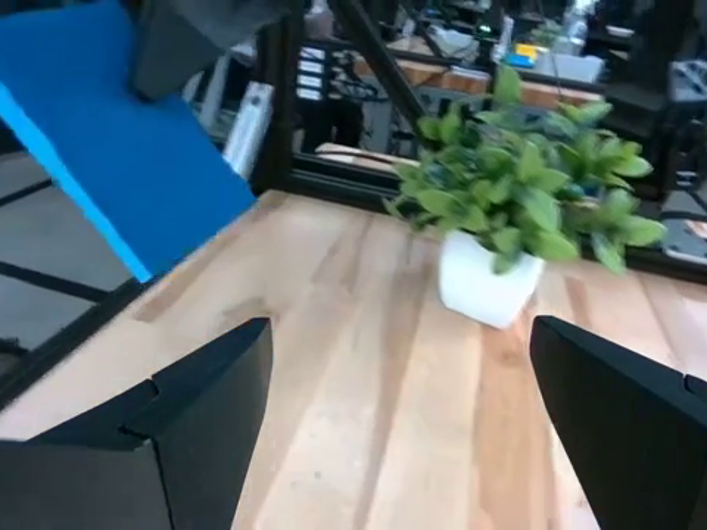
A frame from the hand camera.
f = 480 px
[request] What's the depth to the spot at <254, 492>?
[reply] 0.22m
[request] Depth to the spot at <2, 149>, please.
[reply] 2.51m
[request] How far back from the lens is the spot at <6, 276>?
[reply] 1.62m
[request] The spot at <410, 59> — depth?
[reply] 1.41m
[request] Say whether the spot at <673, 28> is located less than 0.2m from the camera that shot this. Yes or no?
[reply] no
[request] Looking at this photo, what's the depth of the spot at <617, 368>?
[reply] 0.08m
